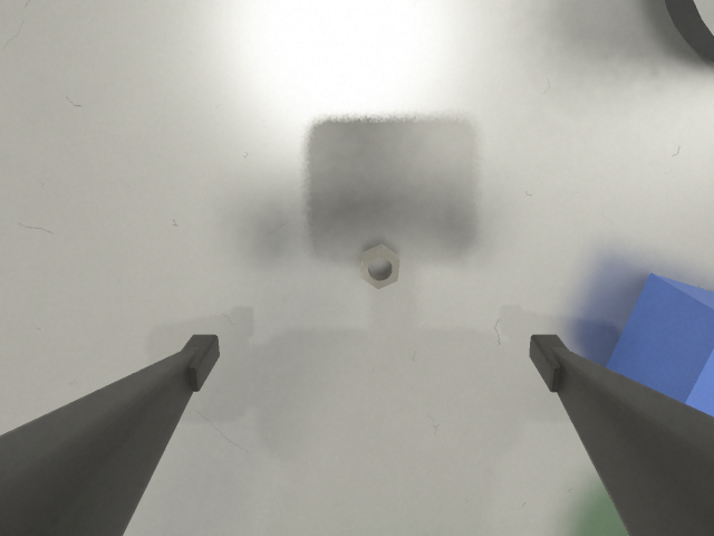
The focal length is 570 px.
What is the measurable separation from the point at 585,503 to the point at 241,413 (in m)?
0.142

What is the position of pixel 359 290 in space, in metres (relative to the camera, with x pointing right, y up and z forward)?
(0.001, -0.008, 0.204)

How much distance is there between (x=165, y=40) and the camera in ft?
0.595

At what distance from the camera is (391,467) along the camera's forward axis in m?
0.224

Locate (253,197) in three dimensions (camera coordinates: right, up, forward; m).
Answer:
(-0.035, 0.024, 0.195)

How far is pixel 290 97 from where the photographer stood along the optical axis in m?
0.186

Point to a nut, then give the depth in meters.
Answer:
(386, 277), 0.197 meters

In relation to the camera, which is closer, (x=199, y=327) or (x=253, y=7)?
(x=253, y=7)

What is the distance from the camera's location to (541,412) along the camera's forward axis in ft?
0.712

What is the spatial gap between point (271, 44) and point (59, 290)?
0.379 ft

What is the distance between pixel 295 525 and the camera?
0.762 ft

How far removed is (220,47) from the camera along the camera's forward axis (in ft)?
0.597

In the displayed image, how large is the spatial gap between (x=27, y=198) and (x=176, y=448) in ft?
0.352

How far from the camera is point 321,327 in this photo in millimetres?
208

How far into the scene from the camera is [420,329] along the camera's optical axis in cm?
20.8

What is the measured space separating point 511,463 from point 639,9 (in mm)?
167

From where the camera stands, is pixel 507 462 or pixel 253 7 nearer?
pixel 253 7

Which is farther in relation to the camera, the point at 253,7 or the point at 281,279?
the point at 281,279
